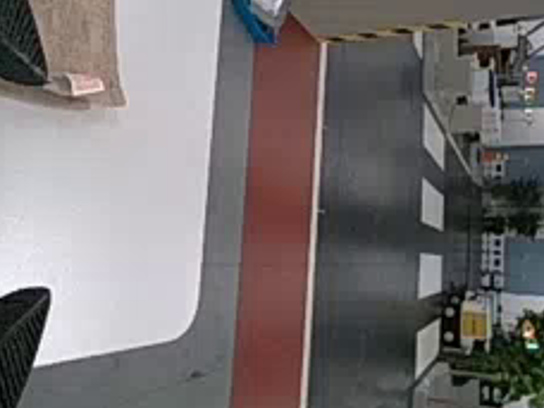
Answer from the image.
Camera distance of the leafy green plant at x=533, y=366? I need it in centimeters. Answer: 807.0 centimeters.
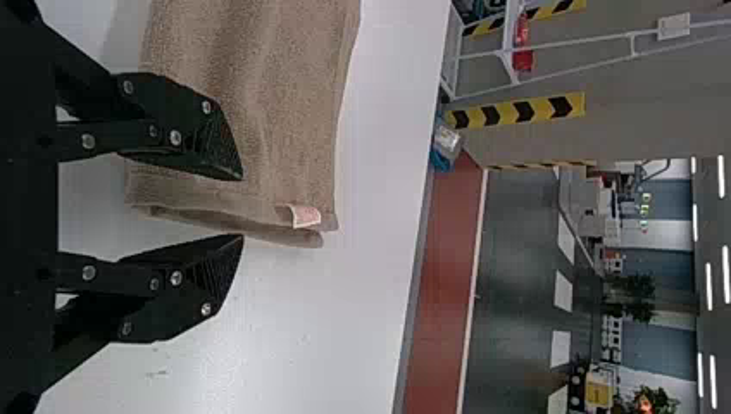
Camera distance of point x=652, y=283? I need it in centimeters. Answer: 1207.9 centimeters.
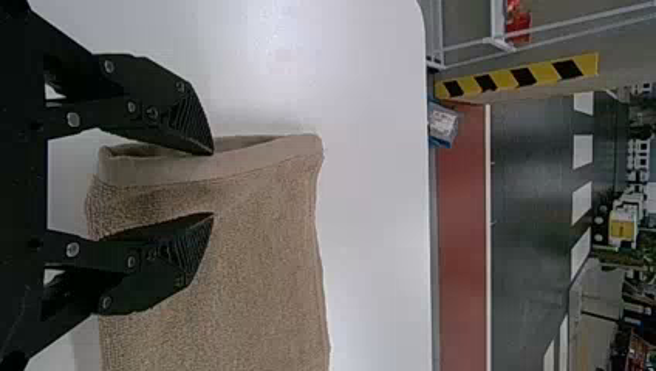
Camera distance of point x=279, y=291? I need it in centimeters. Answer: 26.6 centimeters.
